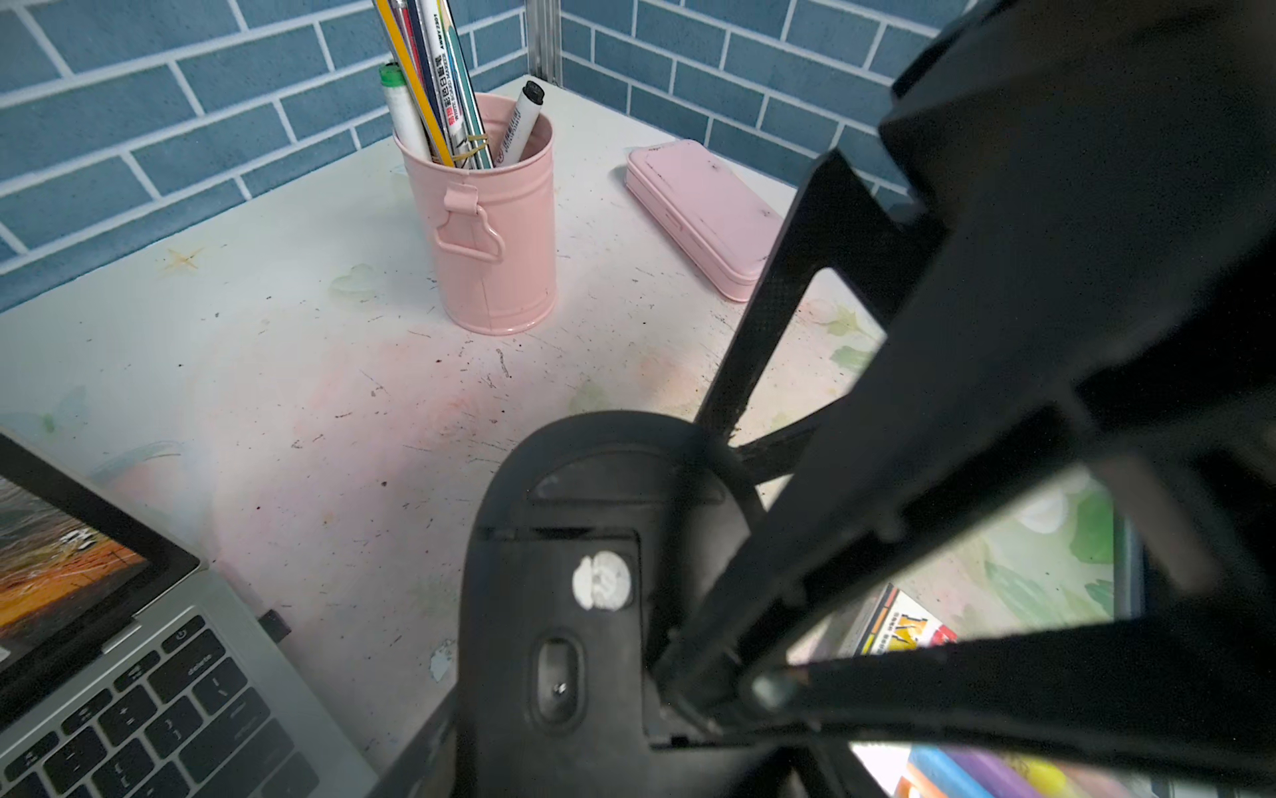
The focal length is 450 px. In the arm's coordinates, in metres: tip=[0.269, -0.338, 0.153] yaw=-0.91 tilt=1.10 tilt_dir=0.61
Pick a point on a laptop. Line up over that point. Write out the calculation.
Laptop: pixel (157, 699)
Where the gripper would land: (593, 732)
Gap right in the picture: about -0.194 m
Gap up in the picture: about 0.010 m
Picture right, in the arm's axes = (cos(yaw), sin(yaw)) = (cos(-0.91), sin(-0.91)) = (0.614, -0.790)
Picture up, in the arm's axes = (-sin(yaw), cos(yaw)) = (0.790, 0.614)
Move = gap right * picture right + gap up * picture up = -0.194 * (0.614, -0.790) + 0.010 * (0.790, 0.614) = (-0.111, 0.159) m
New position = tip + move = (0.269, -0.338) + (-0.111, 0.159) = (0.158, -0.179) m
Length of the move = sqrt((-0.111)^2 + 0.159^2) = 0.194 m
Lined up to begin with (within 0.02 m)? 0.194 >= 0.02, so no
